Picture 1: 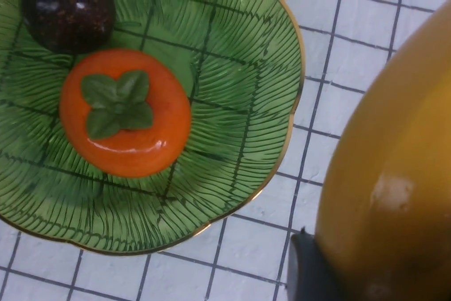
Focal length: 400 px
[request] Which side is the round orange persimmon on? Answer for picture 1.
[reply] Left
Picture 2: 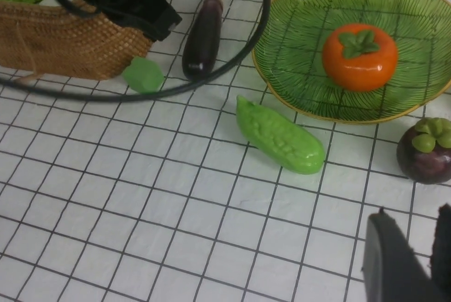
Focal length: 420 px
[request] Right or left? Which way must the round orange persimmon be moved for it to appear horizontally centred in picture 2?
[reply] Left
